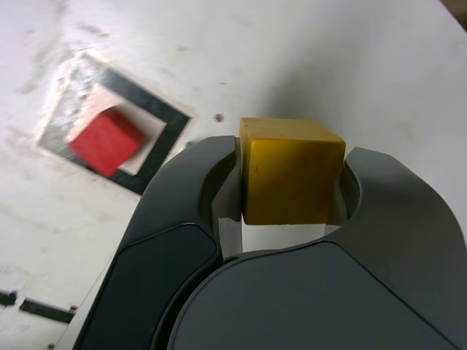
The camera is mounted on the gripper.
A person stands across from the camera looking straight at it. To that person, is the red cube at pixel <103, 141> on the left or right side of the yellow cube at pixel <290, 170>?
Right.
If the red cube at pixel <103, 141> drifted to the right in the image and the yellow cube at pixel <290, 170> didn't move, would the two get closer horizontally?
Yes.
